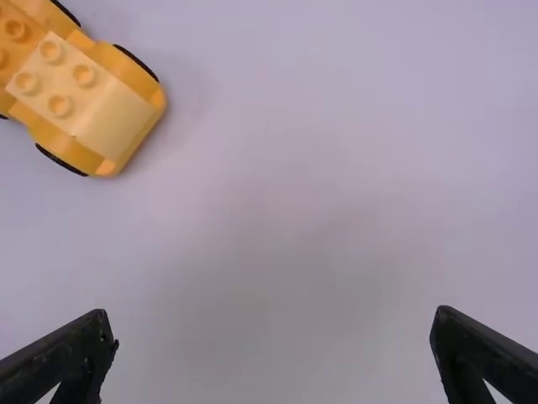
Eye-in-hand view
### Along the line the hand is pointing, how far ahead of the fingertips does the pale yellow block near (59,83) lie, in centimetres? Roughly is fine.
The pale yellow block near (59,83): 7 centimetres.

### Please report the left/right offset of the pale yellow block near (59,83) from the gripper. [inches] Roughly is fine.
From here, 3 inches left.

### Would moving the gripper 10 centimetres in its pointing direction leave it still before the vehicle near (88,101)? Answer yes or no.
No

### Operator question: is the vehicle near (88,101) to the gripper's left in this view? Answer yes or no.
Yes

